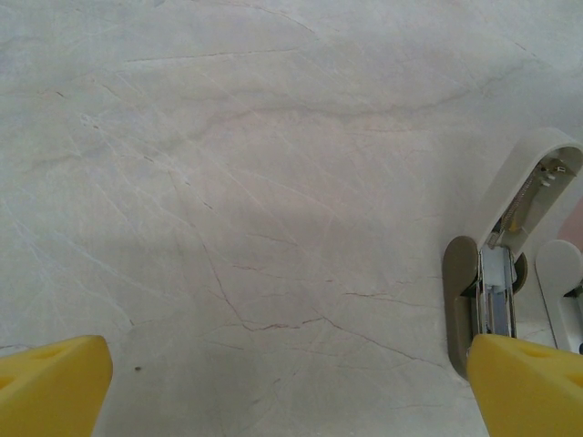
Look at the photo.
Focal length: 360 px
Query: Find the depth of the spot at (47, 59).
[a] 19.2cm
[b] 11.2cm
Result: a
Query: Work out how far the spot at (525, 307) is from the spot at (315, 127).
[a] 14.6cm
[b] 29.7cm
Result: a
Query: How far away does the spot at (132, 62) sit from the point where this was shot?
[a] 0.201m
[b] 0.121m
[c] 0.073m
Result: a
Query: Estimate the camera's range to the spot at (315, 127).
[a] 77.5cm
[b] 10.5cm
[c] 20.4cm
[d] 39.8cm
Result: c
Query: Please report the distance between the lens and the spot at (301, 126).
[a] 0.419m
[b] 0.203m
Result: b
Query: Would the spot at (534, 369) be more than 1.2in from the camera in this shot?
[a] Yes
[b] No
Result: a
